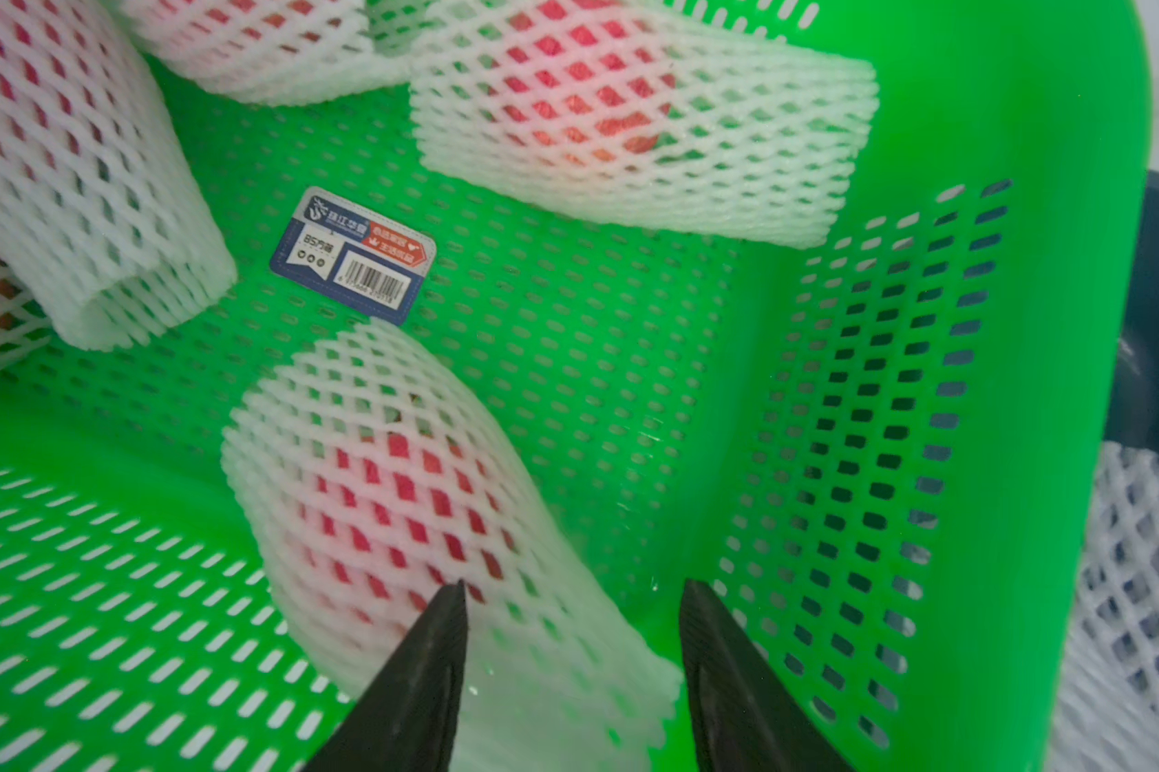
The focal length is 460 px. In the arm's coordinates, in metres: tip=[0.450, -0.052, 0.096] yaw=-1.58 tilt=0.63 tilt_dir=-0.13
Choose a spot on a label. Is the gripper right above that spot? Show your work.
Label: at (349, 254)
Where the gripper would land: (573, 596)
Gap right in the image ≈ -0.078 m
Gap up in the image ≈ 0.095 m
Image right, in the arm's axes = (cos(yaw), sin(yaw)) = (cos(-1.58), sin(-1.58)) = (-0.009, -1.000)
Image up, in the arm's axes = (-sin(yaw), cos(yaw)) = (1.000, -0.009)
Move = gap right × image right + gap up × image up = -0.078 × (-0.009, -1.000) + 0.095 × (1.000, -0.009) = (0.096, 0.077) m
Goal = tip + move = (0.450, -0.052) + (0.096, 0.077) = (0.546, 0.025) m
Length of the move = √(0.096² + 0.077²) = 0.123 m
Lined up (within 0.02 m)? 0.123 ≥ 0.02, so no
